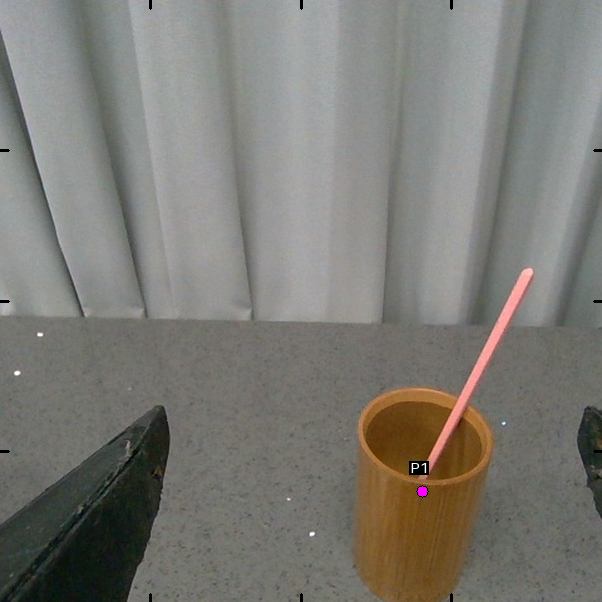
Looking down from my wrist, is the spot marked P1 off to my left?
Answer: no
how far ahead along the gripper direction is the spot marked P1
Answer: Estimated 11.6 centimeters.
